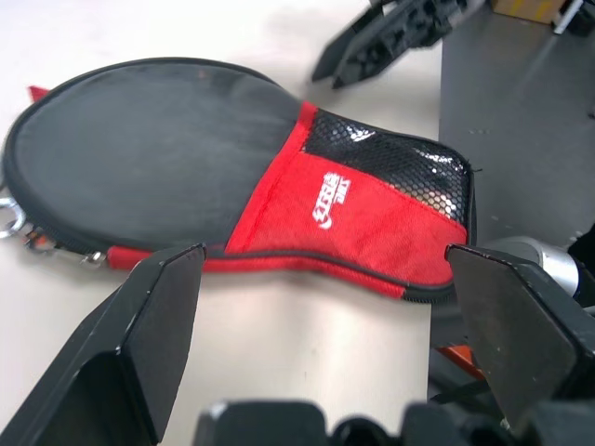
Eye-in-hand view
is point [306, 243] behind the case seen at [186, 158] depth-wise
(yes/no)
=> no
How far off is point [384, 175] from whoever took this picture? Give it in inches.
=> 8.5 in from the camera.
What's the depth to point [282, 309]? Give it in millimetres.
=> 193 mm.
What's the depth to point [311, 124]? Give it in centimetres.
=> Looks like 24.1 cm.
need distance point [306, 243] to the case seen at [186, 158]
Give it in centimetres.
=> About 9.0 cm.
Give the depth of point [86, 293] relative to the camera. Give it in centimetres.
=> Somewhere near 17.7 cm.
